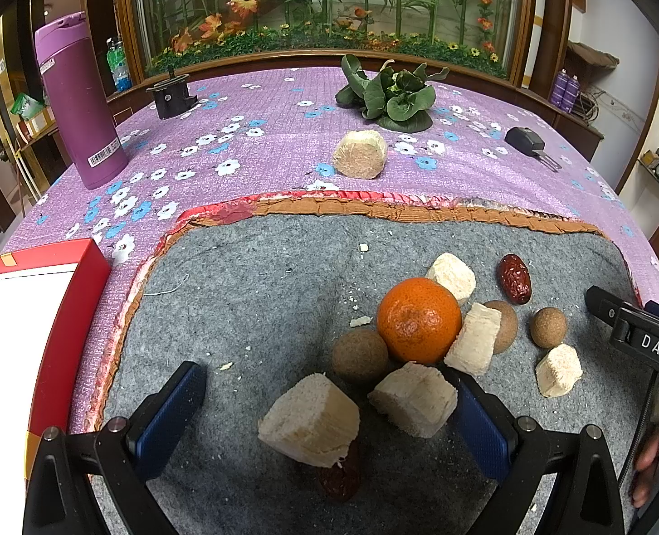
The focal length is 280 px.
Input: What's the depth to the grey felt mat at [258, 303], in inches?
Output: Roughly 5.1in from the viewpoint.
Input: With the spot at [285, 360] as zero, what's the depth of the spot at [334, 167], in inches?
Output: It's 4.1in farther away.
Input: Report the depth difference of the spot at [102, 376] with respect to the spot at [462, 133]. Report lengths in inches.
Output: Looks like -7.9in.
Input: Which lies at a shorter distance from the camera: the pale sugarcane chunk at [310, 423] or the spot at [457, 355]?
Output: Closer: the pale sugarcane chunk at [310, 423]
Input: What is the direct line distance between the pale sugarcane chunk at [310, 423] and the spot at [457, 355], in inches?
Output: Approximately 2.3in.
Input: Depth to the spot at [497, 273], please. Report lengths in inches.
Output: Maybe 5.7in.
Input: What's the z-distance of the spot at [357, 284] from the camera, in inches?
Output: Somewhere near 5.4in.
